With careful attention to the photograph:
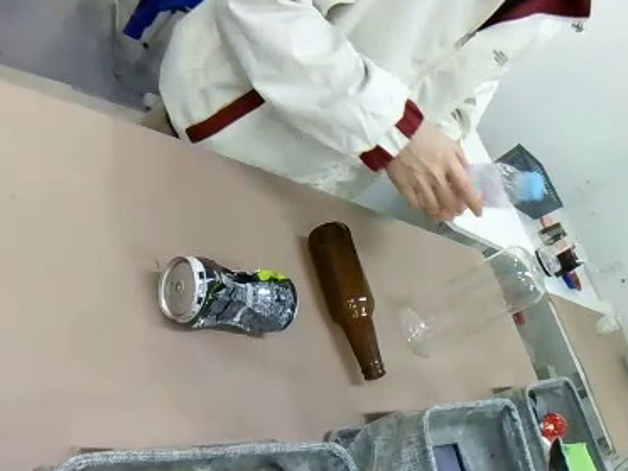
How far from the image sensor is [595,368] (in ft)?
6.468

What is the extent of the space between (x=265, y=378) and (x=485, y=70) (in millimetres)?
520

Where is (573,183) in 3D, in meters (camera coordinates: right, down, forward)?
(1.593, -0.354, 3.556)

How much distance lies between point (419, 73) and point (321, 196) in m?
0.214

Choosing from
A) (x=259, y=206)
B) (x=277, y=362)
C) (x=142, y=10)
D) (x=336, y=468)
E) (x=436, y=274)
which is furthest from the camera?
(x=142, y=10)

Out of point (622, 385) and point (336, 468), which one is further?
point (622, 385)

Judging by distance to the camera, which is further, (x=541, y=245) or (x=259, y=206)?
(x=541, y=245)

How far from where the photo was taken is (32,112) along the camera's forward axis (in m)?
0.518

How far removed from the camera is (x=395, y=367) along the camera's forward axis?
30.04 inches

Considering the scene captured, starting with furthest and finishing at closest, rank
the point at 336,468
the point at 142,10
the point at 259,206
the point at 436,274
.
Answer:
the point at 142,10 > the point at 436,274 > the point at 259,206 > the point at 336,468

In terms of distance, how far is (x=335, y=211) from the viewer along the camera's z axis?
0.856m

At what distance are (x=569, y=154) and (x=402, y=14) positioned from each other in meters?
2.971

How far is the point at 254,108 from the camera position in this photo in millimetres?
739

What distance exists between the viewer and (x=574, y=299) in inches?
86.16

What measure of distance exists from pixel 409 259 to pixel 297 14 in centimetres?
46.7

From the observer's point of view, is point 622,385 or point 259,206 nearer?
point 259,206

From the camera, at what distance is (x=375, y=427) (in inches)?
22.40

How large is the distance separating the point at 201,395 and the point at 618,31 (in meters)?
2.771

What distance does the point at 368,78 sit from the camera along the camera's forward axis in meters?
0.642

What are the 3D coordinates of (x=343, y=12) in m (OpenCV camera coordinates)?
(0.031, -0.262, 0.686)

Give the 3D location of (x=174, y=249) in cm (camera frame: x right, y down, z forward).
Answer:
(-13.3, 1.1, 57.3)

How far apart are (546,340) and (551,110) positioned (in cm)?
155.3

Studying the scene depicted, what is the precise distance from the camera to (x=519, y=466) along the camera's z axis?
71.8cm
